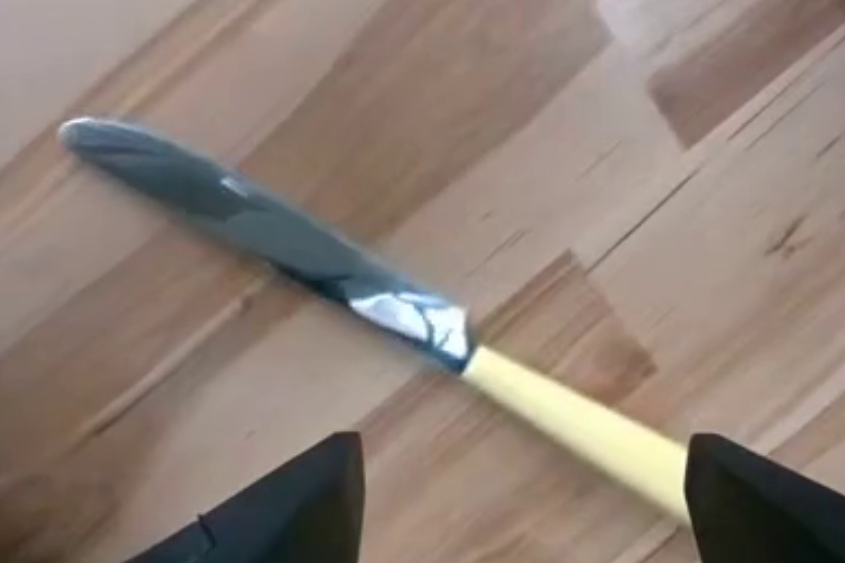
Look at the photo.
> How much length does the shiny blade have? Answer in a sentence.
A ruler laid along the shiny blade would read about 107 mm.
